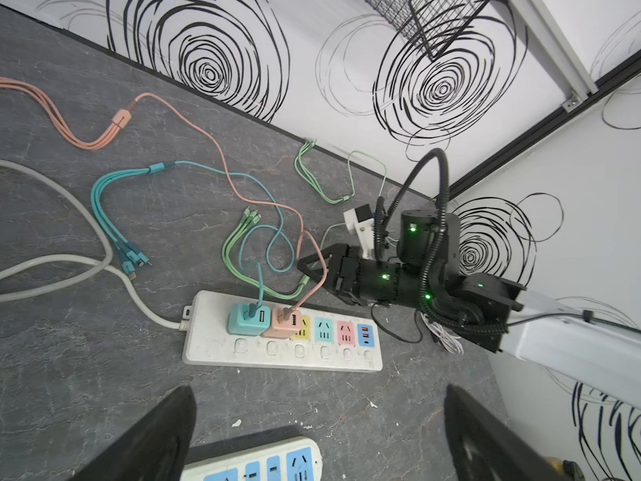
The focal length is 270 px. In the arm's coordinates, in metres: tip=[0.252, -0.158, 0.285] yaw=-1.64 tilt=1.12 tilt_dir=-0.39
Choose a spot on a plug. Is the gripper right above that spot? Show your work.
Plug: at (248, 316)
Going straight down, the gripper lands at: (174, 418)
Gap right in the picture ≈ 0.040 m
Gap up in the picture ≈ 0.089 m
Picture right, in the arm's axes = (cos(yaw), sin(yaw)) = (cos(-1.64), sin(-1.64)) = (-0.069, -0.998)
Picture up, in the arm's axes = (-sin(yaw), cos(yaw)) = (0.998, -0.069)
Move = gap right · picture right + gap up · picture up = 0.040 · (-0.069, -0.998) + 0.089 · (0.998, -0.069) = (0.086, -0.046) m
Goal = tip + move = (0.252, -0.158) + (0.086, -0.046) = (0.338, -0.204) m
Length of the move = √(0.086² + (-0.046)²) = 0.098 m
Lined up (within 0.02 m)? 0.098 ≥ 0.02, so no
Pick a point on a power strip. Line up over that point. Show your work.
Power strip: at (337, 344)
Going straight down, the gripper lands at: (174, 418)
Gap right in the picture ≈ 0.201 m
Gap up in the picture ≈ 0.090 m
Picture right, in the arm's axes = (cos(yaw), sin(yaw)) = (cos(-1.64), sin(-1.64)) = (-0.069, -0.998)
Picture up, in the arm's axes = (-sin(yaw), cos(yaw)) = (0.998, -0.069)
Move = gap right · picture right + gap up · picture up = 0.201 · (-0.069, -0.998) + 0.090 · (0.998, -0.069) = (0.076, -0.207) m
Goal = tip + move = (0.252, -0.158) + (0.076, -0.207) = (0.328, -0.365) m
Length of the move = √(0.076² + (-0.207)²) = 0.221 m
Lined up to begin with (within 0.02 m)? 0.221 ≥ 0.02, so no
